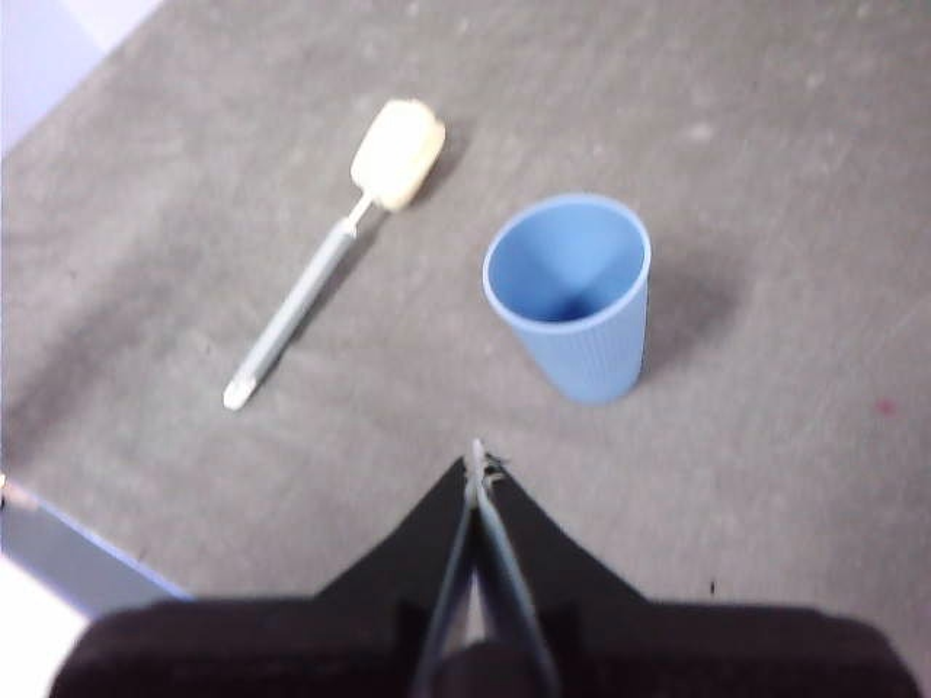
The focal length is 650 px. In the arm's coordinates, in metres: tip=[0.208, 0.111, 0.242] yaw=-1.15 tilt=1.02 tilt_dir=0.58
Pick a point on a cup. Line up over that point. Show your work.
Cup: pixel (568, 265)
Spot straight below the gripper: (592, 680)
Gap right in the image ≈ 0.014 m, ignoring height (the point only appears left of the landing spot because of the viewpoint)
Gap up in the image ≈ 0.198 m
Image right, in the arm's axes = (cos(yaw), sin(yaw)) = (cos(-1.15), sin(-1.15)) = (0.408, -0.913)
Image up, in the arm's axes = (-sin(yaw), cos(yaw)) = (0.913, 0.408)
Move = gap right · image right + gap up · image up = 0.014 · (0.408, -0.913) + 0.198 · (0.913, 0.408) = (0.186, 0.068) m
New position = tip + move = (0.208, 0.111) + (0.186, 0.068) = (0.394, 0.179) m
Length of the move = √(0.186² + 0.068²) = 0.198 m
Lined up to begin with (within 0.02 m)? 0.198 ≥ 0.02, so no
